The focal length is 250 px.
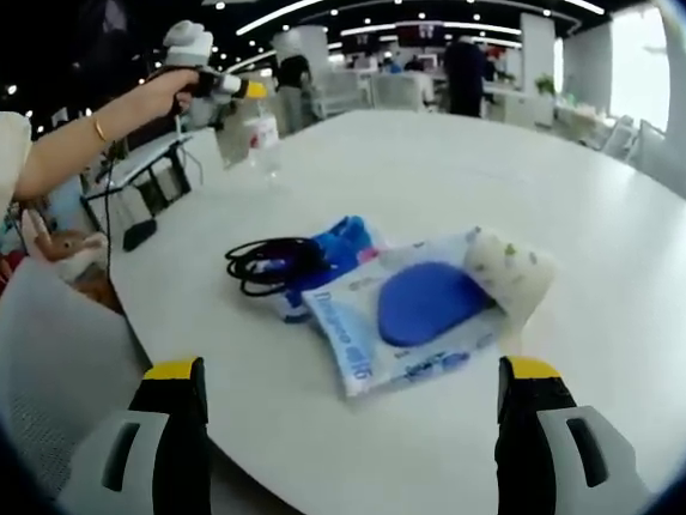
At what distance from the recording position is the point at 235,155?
3.384 m

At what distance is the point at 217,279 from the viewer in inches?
11.75

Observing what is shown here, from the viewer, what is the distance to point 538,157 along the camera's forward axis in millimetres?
485

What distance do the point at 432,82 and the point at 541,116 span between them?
5.300 ft

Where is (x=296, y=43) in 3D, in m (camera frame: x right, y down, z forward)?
(-0.894, -3.902, 3.380)

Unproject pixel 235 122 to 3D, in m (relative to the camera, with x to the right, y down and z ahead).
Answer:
(-2.059, -2.529, 4.020)

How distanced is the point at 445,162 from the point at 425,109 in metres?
2.049

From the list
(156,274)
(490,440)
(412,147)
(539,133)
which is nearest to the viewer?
(490,440)

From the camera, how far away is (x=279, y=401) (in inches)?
6.96

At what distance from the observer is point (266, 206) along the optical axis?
42.3cm

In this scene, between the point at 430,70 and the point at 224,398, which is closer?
the point at 224,398

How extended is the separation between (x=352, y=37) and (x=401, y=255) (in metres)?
3.689

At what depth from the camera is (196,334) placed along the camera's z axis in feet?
0.770

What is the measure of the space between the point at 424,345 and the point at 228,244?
0.301 meters

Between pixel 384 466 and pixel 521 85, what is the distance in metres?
5.826

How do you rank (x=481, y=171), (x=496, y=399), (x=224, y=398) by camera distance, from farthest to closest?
1. (x=481, y=171)
2. (x=224, y=398)
3. (x=496, y=399)

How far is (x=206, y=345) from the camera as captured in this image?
8.81 inches

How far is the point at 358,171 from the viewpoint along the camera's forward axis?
48.1cm

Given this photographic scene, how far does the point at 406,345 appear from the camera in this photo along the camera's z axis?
19.2 cm

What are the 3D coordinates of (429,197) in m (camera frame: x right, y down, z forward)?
(0.135, -0.095, 0.377)

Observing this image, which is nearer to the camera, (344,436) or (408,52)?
(344,436)

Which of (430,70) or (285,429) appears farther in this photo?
(430,70)

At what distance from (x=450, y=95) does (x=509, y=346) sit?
2.685m
